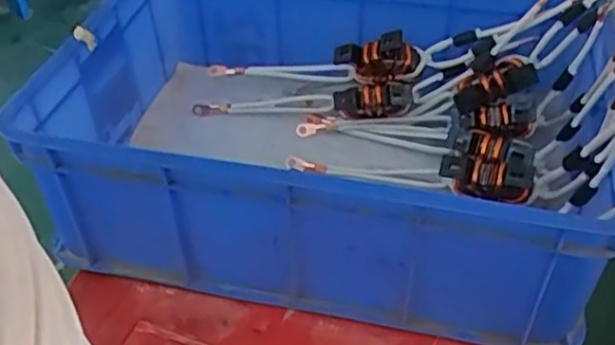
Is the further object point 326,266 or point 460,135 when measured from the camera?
point 460,135

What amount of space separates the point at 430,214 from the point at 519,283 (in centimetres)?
12.0

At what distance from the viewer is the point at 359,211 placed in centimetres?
60.0

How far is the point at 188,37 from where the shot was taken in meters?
1.006

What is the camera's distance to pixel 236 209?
0.642 meters

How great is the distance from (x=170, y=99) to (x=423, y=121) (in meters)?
0.385

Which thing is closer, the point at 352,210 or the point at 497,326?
the point at 352,210

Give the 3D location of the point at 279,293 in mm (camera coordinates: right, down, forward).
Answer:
(-30, 131, 714)

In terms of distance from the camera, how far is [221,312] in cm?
71.9

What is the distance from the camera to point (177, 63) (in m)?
1.033

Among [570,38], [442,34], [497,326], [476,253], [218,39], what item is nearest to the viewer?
[476,253]

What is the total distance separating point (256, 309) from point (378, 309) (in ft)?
0.436

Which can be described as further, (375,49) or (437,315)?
(375,49)

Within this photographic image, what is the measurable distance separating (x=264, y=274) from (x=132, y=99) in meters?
0.337

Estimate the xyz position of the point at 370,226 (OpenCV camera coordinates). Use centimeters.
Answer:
(5.9, 5.1, 61.4)

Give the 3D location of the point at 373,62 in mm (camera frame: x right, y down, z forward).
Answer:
(89, -150, 890)

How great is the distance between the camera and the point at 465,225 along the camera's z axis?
0.573 metres

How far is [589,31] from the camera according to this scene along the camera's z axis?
31.04 inches

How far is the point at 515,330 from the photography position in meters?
0.664

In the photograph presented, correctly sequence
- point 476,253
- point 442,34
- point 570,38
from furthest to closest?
point 442,34 > point 570,38 > point 476,253

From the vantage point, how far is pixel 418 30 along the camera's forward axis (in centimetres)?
91.8

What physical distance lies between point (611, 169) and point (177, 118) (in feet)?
1.956

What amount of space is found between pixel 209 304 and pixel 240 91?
371 millimetres
